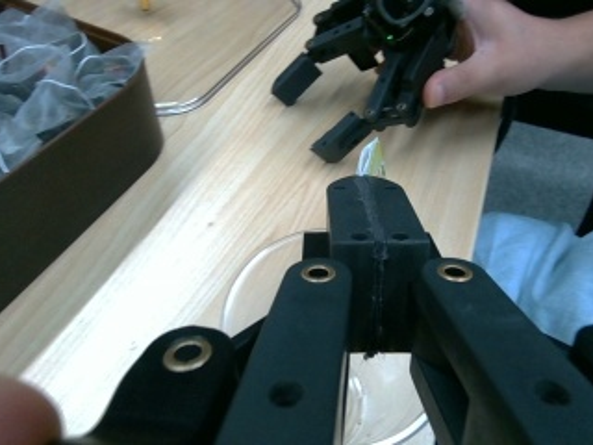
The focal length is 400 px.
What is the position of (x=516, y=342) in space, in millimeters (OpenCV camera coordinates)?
(33, 18, 57)

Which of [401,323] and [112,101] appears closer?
[401,323]

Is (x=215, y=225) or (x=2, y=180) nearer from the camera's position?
(x=2, y=180)

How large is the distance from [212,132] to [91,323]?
6.21 inches

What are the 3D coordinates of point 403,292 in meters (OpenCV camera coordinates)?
(0.024, 0.016, 0.089)

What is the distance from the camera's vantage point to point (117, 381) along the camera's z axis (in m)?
0.200

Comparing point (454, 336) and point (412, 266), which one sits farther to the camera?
point (412, 266)

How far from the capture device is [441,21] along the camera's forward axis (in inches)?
9.73

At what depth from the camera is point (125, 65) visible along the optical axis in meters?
0.251

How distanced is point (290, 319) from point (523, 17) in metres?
0.303

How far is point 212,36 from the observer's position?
39.3 centimetres

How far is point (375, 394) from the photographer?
0.648 feet

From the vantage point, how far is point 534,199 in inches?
42.75

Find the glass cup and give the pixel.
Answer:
(256, 297)

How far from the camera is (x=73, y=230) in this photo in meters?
0.241

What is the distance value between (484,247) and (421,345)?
0.256 m

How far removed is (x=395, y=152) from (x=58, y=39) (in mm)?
235

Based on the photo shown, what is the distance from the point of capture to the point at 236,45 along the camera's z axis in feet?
1.264
